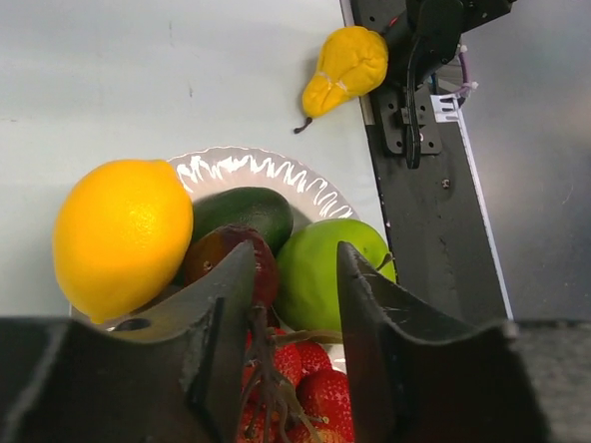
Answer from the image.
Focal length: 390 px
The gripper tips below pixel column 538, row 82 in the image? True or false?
true
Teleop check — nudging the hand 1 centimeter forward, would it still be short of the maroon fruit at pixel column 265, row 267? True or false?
true
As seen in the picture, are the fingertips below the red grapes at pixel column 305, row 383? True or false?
false
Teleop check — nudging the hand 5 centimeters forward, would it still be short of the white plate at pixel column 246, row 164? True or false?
true
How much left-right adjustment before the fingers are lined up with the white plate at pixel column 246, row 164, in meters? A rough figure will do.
left: 0.04 meters
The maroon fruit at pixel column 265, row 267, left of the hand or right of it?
left
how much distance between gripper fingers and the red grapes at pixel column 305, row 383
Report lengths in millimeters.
91 millimeters
